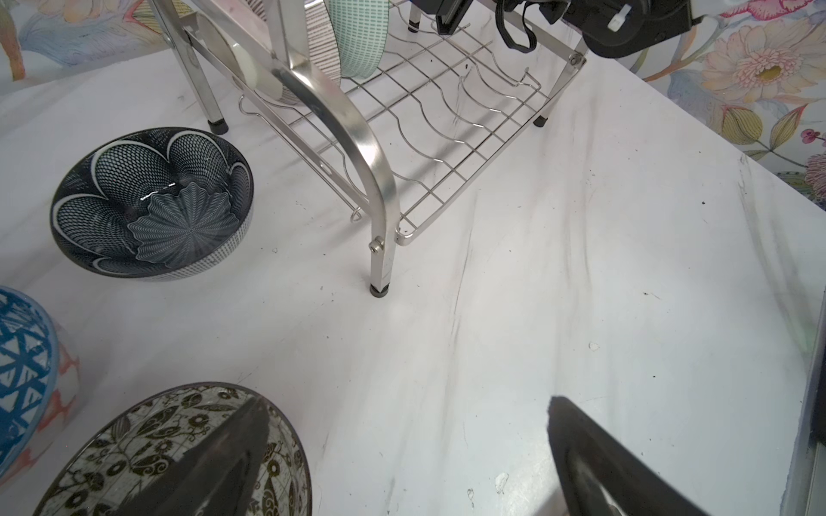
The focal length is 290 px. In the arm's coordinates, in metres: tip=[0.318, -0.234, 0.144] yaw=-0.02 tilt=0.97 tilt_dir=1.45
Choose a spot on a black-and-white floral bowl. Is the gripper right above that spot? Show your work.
Black-and-white floral bowl: pixel (153, 201)
Spot straight below the gripper: (379, 418)
Error right in the image ≈ -0.187 m
Error up in the image ≈ 0.142 m
Image right, in the arm's axes = (cos(yaw), sin(yaw)) = (cos(-0.02), sin(-0.02)) = (1.000, -0.020)
Image up, in the arm's axes = (-sin(yaw), cos(yaw)) = (0.020, 1.000)
Move = error right × image right + error up × image up = -0.187 × (1.000, -0.020) + 0.142 × (0.020, 1.000) = (-0.184, 0.146) m
Goal = tip + move = (0.318, -0.234) + (-0.184, 0.146) = (0.134, -0.088) m
Distance to move = √((-0.184)² + 0.146²) = 0.235 m
Lined up (within 0.02 m)? 0.235 ≥ 0.02, so no
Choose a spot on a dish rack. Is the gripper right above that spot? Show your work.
Dish rack: pixel (445, 106)
Spot straight below the gripper: (379, 418)
Error right in the image ≈ 0.070 m
Error up in the image ≈ 0.327 m
Image right, in the arm's axes = (cos(yaw), sin(yaw)) = (cos(-0.02), sin(-0.02)) = (1.000, -0.020)
Image up, in the arm's axes = (-sin(yaw), cos(yaw)) = (0.020, 1.000)
Move = error right × image right + error up × image up = 0.070 × (1.000, -0.020) + 0.327 × (0.020, 1.000) = (0.077, 0.326) m
Goal = tip + move = (0.318, -0.234) + (0.077, 0.326) = (0.395, 0.092) m
Distance to move = √(0.077² + 0.326²) = 0.335 m
Lined up (within 0.02 m)? 0.335 ≥ 0.02, so no
